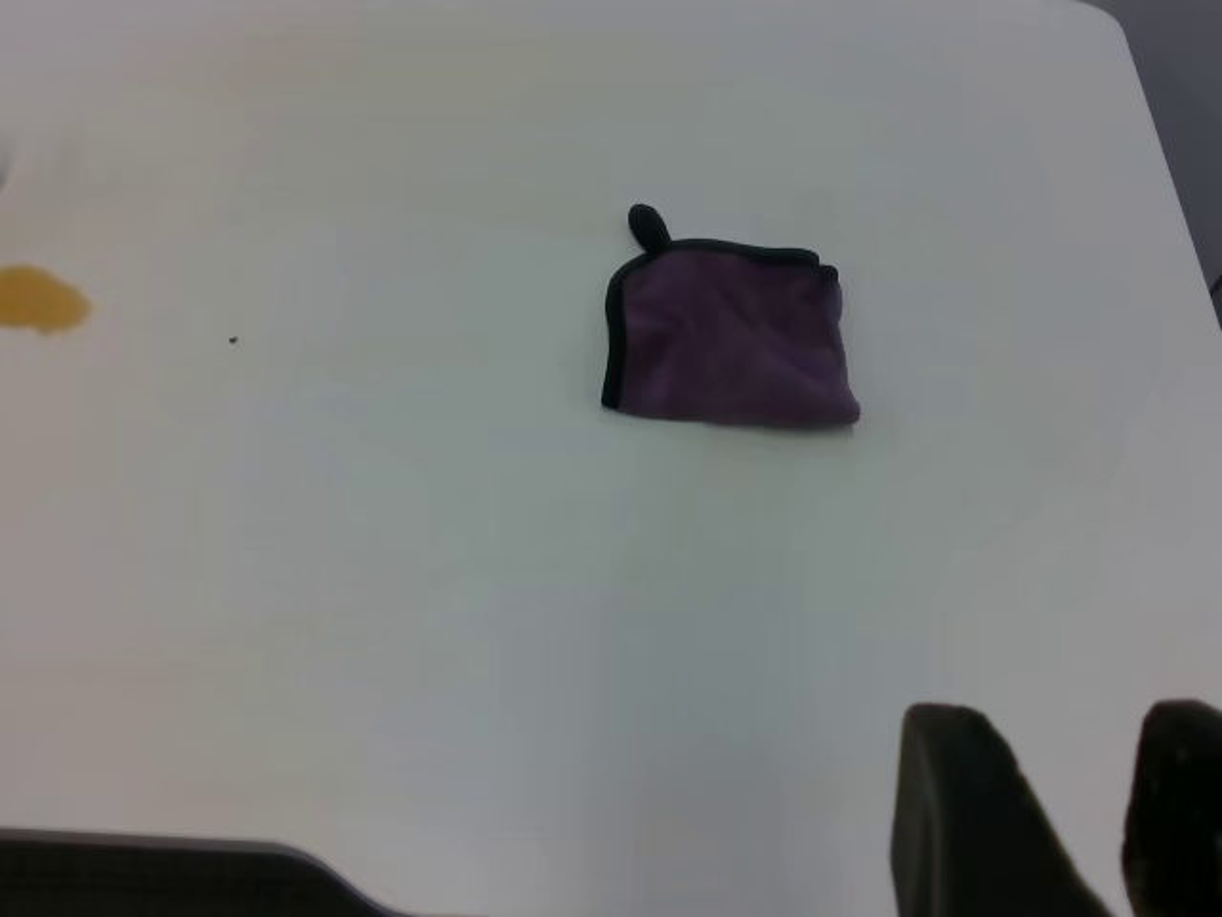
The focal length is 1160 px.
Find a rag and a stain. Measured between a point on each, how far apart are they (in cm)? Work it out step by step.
Rag: at (736, 344), depth ≈ 58.1 cm
Stain: at (39, 300), depth ≈ 59.1 cm
Difference in the image plane ≈ 35.2 cm
Depth difference = 59.1 - 58.1 = 1.0 cm
Total distance = √(difference in the image plane² + depth difference²) = √(35.2² + 1.0²) = 35.2 cm
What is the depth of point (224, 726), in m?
0.481
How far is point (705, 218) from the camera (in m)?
0.653
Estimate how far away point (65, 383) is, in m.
0.566
